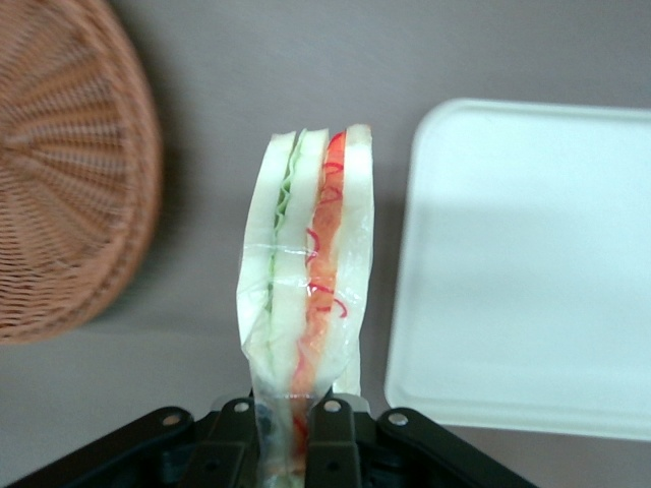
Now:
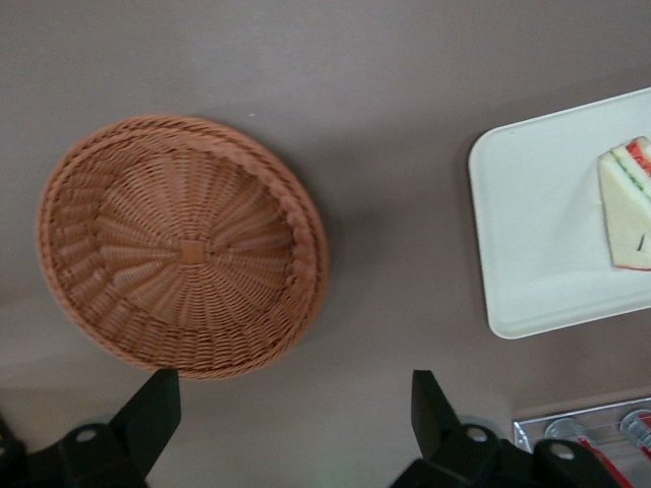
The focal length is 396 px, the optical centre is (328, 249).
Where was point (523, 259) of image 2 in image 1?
[455, 312]
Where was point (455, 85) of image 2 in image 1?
[425, 22]
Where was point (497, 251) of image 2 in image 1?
[423, 289]
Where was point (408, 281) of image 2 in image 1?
hidden
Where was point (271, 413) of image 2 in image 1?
[55, 418]
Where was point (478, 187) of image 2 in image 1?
[419, 185]
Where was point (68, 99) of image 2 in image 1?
out of view
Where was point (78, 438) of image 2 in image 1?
on the gripper
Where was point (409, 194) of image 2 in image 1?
hidden
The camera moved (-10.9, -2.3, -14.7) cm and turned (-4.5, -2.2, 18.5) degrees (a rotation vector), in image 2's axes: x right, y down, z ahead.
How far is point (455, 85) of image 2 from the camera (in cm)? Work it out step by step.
Same point in image 1: (425, 22)
Lens distortion: small
Corrected for the turn = (425, 22) rotated by (4.5, 2.2, -18.5) degrees = (359, -46)
Disparity in y = -46 - 85 = -131 px
Pixels from centre = -46 - 249 = -295 px
Depth = (focal length * move down - pixels from centre * move ahead) / disparity = (396 * (-2.3) - (-295) * (-14.7)) / (-131) = (-910.8 - 4336.5) / (-131) = -5247.3 / (-131) = 40.1 cm
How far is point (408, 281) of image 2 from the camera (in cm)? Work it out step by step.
Same point in image 1: hidden, so can't triangulate
Depth: about 47.7 cm
